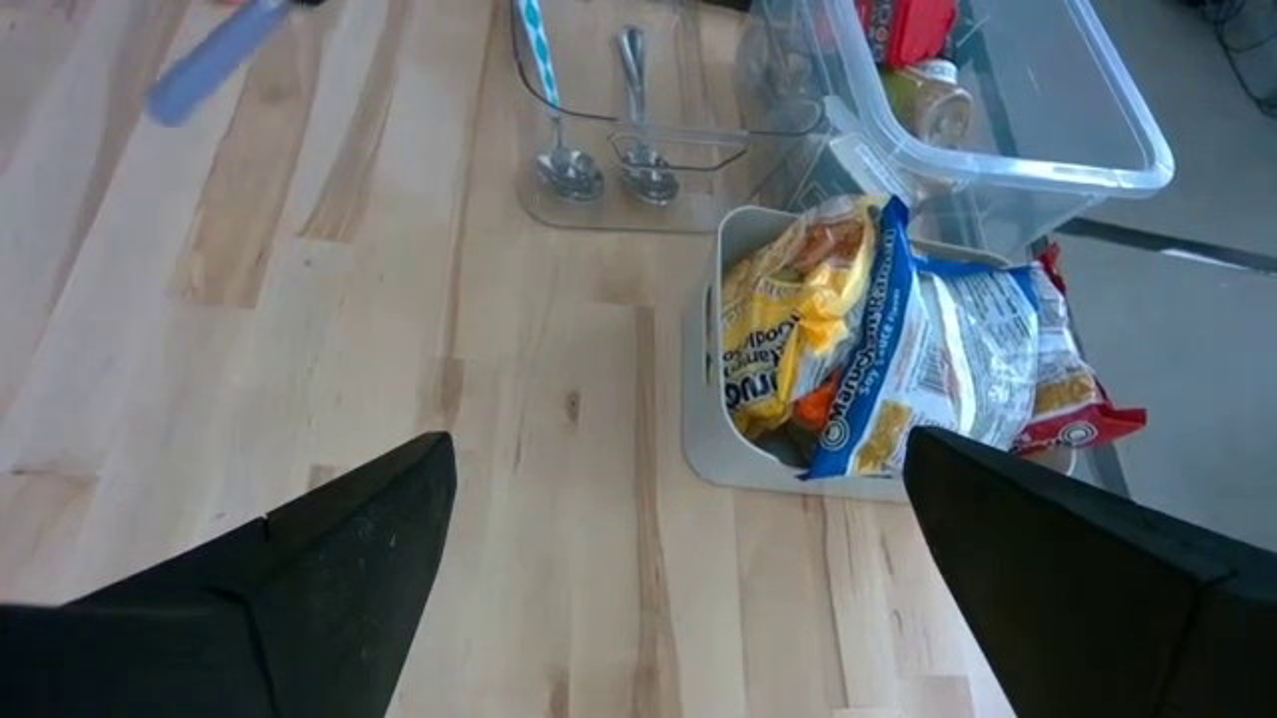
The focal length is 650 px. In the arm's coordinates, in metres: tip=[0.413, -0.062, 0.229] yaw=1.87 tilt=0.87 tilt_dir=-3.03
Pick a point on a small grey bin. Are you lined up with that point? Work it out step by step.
Small grey bin: at (729, 461)
Going straight down, the gripper lands at: (554, 618)
Offset right in the image: about 0.080 m
Offset up in the image: about 0.073 m
Image right, in the arm's axes = (cos(yaw), sin(yaw)) = (cos(1.87), sin(1.87)) = (-0.295, 0.956)
Image up, in the arm's axes = (-sin(yaw), cos(yaw)) = (-0.956, -0.295)
Move = offset right * image right + offset up * image up = 0.080 * (-0.295, 0.956) + 0.073 * (-0.956, -0.295) = (-0.093, 0.055) m
New position = tip + move = (0.413, -0.062) + (-0.093, 0.055) = (0.320, -0.007) m
Length of the move = sqrt((-0.093)^2 + 0.055^2) = 0.108 m
Lined up (within 0.02 m)? 0.108 >= 0.02, so no
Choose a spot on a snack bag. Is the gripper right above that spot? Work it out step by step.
Snack bag: at (795, 286)
Going straight down, the gripper lands at: (554, 618)
Offset right in the image: about 0.096 m
Offset up in the image: about 0.140 m
Image right, in the arm's axes = (cos(yaw), sin(yaw)) = (cos(1.87), sin(1.87)) = (-0.295, 0.956)
Image up, in the arm's axes = (-sin(yaw), cos(yaw)) = (-0.956, -0.295)
Move = offset right * image right + offset up * image up = 0.096 * (-0.295, 0.956) + 0.140 * (-0.956, -0.295) = (-0.162, 0.050) m
New position = tip + move = (0.413, -0.062) + (-0.162, 0.050) = (0.251, -0.012) m
Length of the move = sqrt((-0.162)^2 + 0.050^2) = 0.170 m
Lined up (within 0.02 m)? 0.170 >= 0.02, so no
